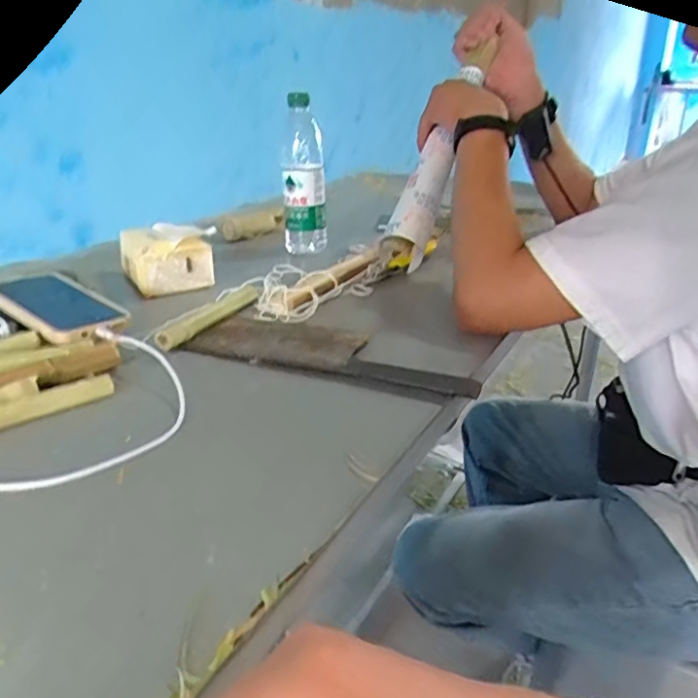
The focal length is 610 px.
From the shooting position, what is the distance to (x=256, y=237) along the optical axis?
100.2 centimetres

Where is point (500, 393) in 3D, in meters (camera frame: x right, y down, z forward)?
(0.563, 0.165, 2.262)

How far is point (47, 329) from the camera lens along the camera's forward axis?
22.91 inches

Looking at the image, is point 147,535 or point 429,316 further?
point 429,316

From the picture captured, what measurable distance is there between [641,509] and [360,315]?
410mm

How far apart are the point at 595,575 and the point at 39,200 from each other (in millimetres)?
1316

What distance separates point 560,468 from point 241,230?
65.2 cm

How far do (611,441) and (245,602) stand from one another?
66.6 centimetres

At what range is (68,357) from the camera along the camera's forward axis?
21.33 inches

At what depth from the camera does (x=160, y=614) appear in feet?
1.029

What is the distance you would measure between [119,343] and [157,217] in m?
1.720

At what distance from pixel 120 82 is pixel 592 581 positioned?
6.473ft

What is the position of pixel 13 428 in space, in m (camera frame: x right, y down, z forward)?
(-0.259, 0.061, 0.468)

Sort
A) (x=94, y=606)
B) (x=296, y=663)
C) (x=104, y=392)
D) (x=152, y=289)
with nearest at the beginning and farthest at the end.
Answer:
1. (x=296, y=663)
2. (x=94, y=606)
3. (x=104, y=392)
4. (x=152, y=289)

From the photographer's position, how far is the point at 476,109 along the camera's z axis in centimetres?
83.6

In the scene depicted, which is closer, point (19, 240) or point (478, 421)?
point (478, 421)

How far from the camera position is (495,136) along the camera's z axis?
66.0 centimetres

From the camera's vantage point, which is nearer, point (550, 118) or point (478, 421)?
point (550, 118)

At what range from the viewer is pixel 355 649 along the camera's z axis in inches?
9.10

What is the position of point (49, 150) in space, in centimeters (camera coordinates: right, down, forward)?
(-64.8, -43.0, 131.3)

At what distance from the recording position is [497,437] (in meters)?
1.054

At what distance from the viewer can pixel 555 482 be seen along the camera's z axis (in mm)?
1004

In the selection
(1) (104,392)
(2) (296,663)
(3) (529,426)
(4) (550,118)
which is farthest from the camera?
(3) (529,426)
